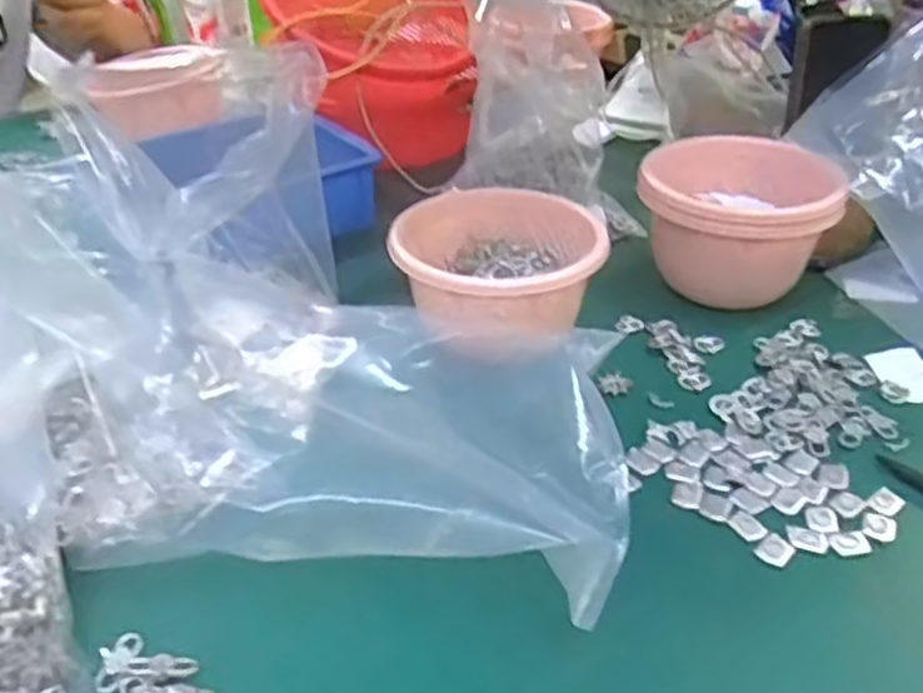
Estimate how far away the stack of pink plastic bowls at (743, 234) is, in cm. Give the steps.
Edges: (637, 194), (848, 194)
Real span ≈ 16.5 cm
Span in pixels = 848 - 637 = 211 px
Focal length ≈ 840 px
Depth = focal length * real span / span in pixels = 840 * 16.5 / 211 = 65.7 cm
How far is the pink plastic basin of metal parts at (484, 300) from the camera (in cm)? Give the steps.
Edges: (387, 250), (611, 250)
Real span ≈ 16.1 cm
Span in pixels = 611 - 387 = 224 px
Depth = focal length * real span / span in pixels = 840 * 16.1 / 224 = 60.4 cm
